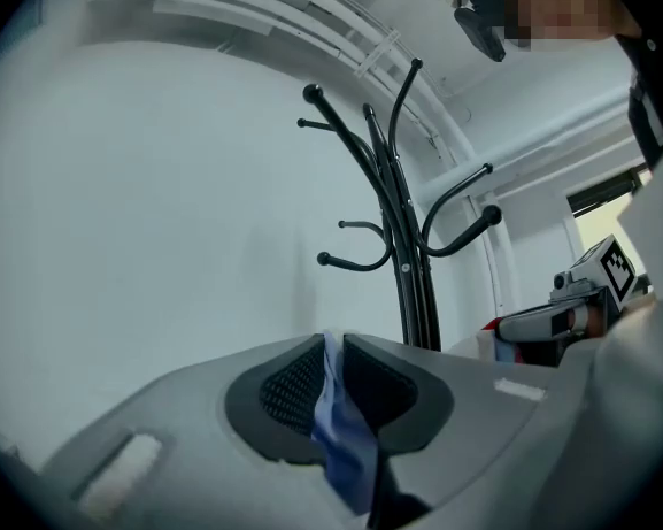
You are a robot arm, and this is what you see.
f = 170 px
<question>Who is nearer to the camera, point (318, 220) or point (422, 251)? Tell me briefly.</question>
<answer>Point (422, 251) sits closer.</answer>
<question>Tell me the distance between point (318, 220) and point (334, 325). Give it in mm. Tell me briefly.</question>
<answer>It comes to 395 mm.</answer>
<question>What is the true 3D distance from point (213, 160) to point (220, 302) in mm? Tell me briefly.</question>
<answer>Looks like 443 mm.</answer>
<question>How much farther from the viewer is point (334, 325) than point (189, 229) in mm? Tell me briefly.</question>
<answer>229 mm, approximately.</answer>
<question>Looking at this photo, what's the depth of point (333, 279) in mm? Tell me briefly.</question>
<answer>637 mm or so.</answer>
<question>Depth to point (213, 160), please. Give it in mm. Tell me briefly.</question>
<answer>Point (213, 160) sits about 432 mm away.</answer>
